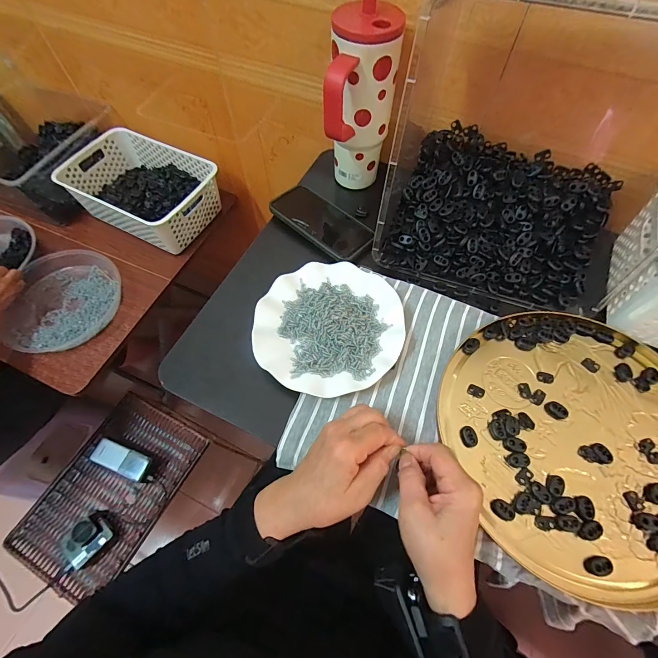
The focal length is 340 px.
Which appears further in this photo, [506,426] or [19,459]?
[19,459]

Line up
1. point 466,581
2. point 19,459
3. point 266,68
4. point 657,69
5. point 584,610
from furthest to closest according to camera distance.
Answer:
point 19,459 > point 266,68 > point 657,69 > point 584,610 > point 466,581

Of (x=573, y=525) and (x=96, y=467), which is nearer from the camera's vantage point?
(x=573, y=525)

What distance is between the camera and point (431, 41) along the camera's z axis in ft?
1.362

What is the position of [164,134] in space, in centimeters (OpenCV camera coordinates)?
(-41.4, -49.0, 85.6)

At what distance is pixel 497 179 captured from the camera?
455mm

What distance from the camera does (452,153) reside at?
458 mm

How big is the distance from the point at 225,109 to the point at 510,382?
2.307 ft

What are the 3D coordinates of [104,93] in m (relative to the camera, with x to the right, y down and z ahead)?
(-0.519, -0.544, 0.788)

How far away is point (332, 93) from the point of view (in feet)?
1.318

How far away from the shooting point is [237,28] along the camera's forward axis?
1.755ft

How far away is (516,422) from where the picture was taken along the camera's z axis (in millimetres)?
380

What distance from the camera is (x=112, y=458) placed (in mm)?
729

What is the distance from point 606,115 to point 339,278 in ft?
1.214

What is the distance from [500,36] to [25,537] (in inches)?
46.42

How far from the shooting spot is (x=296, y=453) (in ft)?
1.225

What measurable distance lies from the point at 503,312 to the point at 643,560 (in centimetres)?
28.1

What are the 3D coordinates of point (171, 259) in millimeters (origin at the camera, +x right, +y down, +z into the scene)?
(-357, -158, 771)

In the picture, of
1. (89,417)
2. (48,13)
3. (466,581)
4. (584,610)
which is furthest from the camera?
(89,417)

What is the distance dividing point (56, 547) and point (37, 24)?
108.0cm

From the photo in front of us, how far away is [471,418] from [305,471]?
0.200m

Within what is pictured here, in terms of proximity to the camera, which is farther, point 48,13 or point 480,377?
point 48,13

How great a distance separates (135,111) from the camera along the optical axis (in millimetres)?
837
